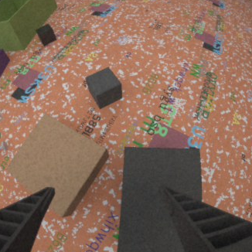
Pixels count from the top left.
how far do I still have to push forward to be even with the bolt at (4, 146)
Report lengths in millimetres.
About 139 mm.
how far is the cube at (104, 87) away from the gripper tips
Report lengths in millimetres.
Close to 159 mm.
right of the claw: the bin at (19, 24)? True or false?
false
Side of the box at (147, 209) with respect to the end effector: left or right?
Right, I think.
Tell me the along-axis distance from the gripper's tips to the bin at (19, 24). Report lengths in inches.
10 in or so.
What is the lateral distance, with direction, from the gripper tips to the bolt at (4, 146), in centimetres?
16 cm left, roughly.
